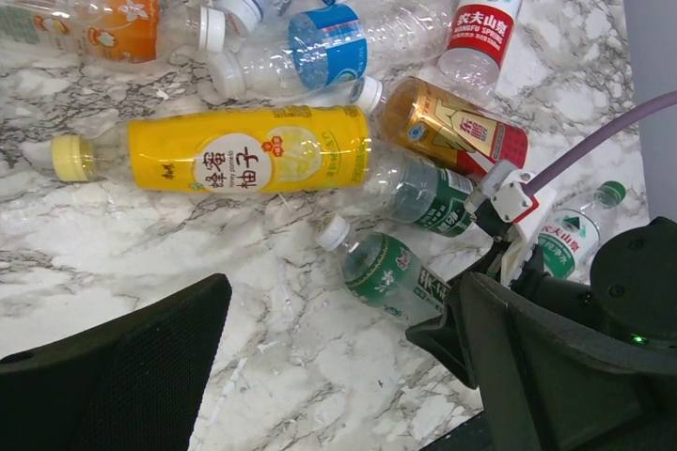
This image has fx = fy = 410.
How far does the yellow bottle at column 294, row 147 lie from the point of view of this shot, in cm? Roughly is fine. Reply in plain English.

From where the picture was taken, the yellow bottle at column 294, row 147 is about 30 centimeters away.

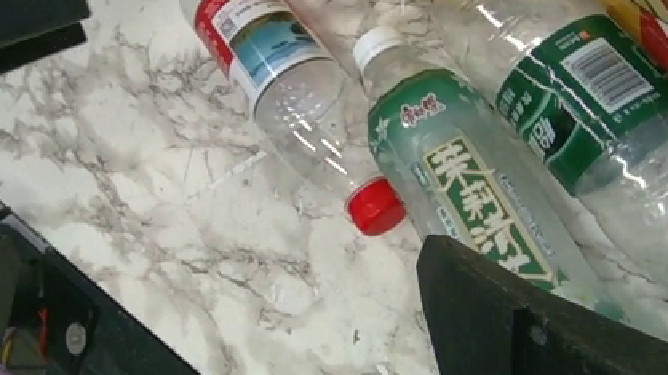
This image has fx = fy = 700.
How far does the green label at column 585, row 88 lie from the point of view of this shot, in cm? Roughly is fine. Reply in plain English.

From where the picture was taken, the green label at column 585, row 88 is about 29 centimeters away.

